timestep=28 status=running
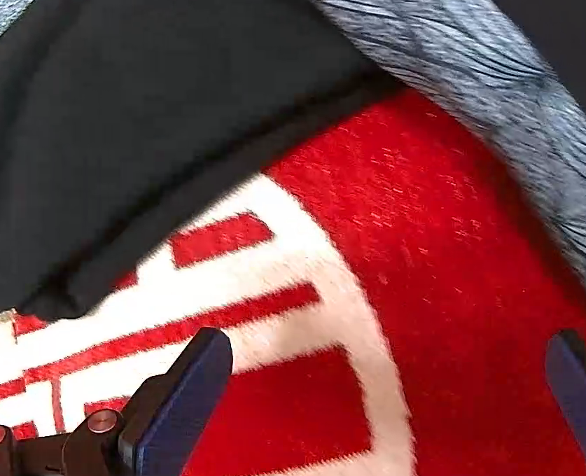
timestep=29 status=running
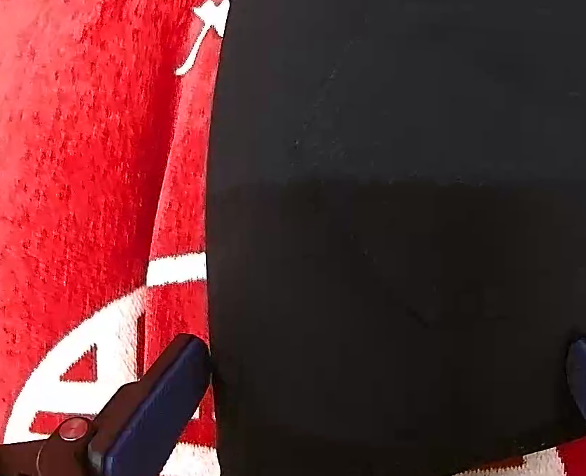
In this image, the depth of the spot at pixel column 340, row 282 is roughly 130 millimetres.
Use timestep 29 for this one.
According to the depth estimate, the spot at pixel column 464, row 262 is 122 millimetres from the camera.
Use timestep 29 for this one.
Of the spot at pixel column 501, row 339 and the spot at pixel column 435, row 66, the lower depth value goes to the spot at pixel column 501, row 339.
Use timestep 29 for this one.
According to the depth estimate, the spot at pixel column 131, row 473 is 80 millimetres from the camera.
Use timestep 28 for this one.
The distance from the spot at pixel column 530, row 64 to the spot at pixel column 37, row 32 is 250 millimetres.
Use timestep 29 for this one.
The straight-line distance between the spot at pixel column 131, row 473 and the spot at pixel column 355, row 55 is 147 millimetres.
